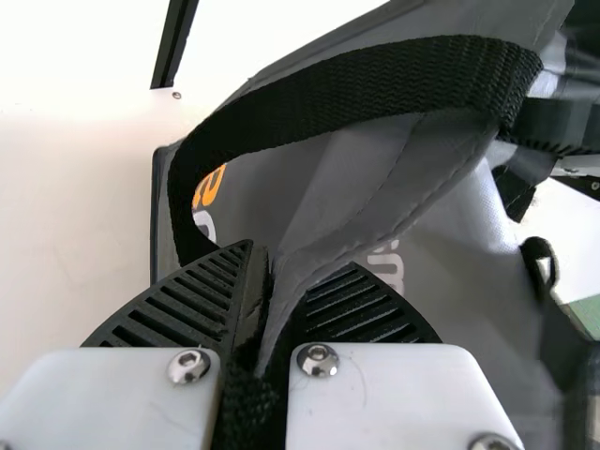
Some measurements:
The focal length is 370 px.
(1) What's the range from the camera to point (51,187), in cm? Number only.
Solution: 43
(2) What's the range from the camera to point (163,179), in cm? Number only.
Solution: 50
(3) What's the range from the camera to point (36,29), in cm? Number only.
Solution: 40
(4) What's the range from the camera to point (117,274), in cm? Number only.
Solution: 42
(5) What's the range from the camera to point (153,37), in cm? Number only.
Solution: 49
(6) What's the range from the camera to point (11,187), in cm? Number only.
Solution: 41
